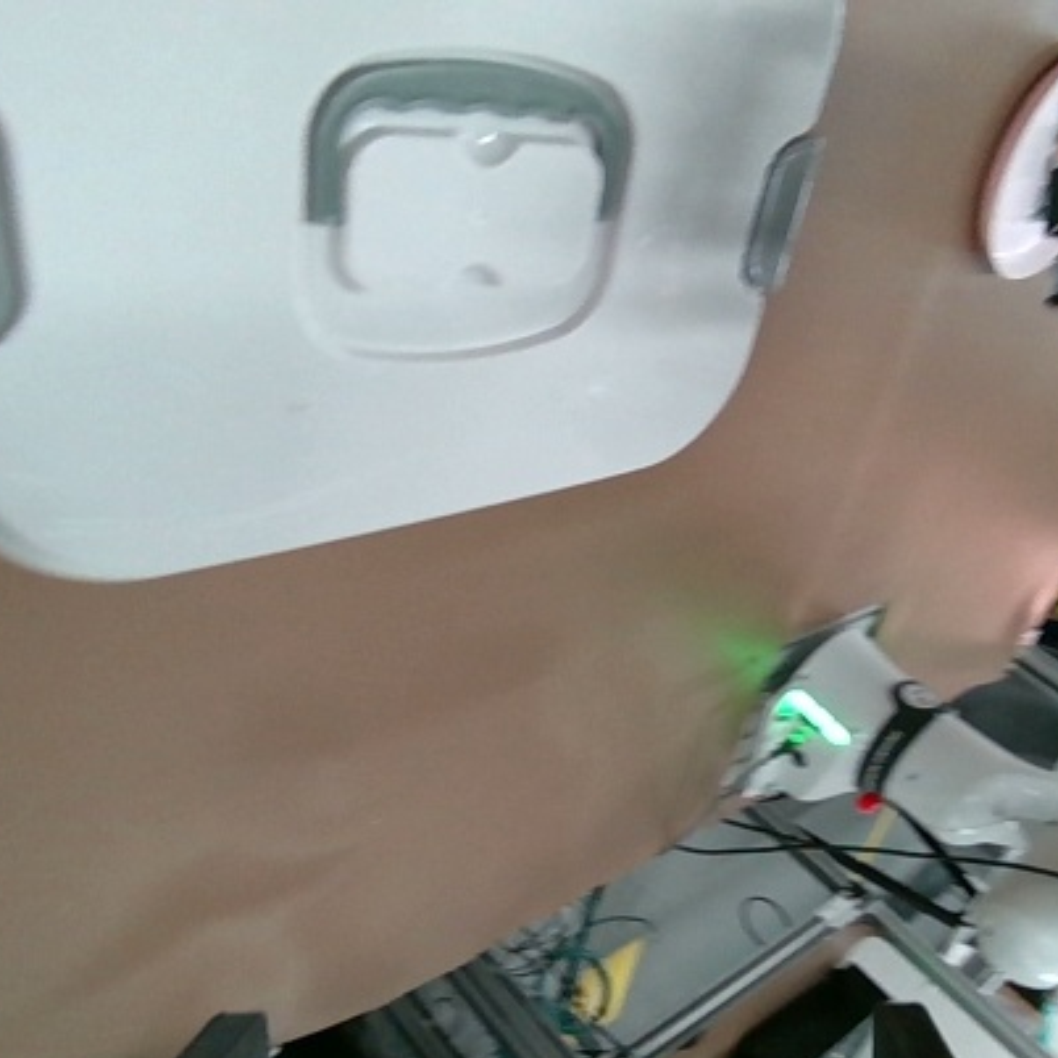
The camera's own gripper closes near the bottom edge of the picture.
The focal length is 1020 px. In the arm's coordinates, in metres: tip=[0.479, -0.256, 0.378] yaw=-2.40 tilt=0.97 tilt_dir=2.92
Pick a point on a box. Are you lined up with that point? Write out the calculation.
Box: pixel (190, 396)
Where the gripper would land if it went straight down: (78, 416)
Offset right in the image ≈ 0.031 m
Offset up in the image ≈ -0.008 m
Image right, in the arm's axes = (cos(yaw), sin(yaw)) = (cos(-2.40), sin(-2.40)) = (-0.737, -0.675)
Image up, in the arm's axes = (-sin(yaw), cos(yaw)) = (0.675, -0.737)
Move = offset right * image right + offset up * image up = 0.031 * (-0.737, -0.675) + (-0.008) * (0.675, -0.737) = (-0.028, -0.015) m
Goal = tip + move = (0.479, -0.256) + (-0.028, -0.015) = (0.451, -0.271) m
Distance to move = sqrt((-0.028)^2 + (-0.015)^2) = 0.032 m
Lined up (within 0.02 m)? 0.032 >= 0.02, so no
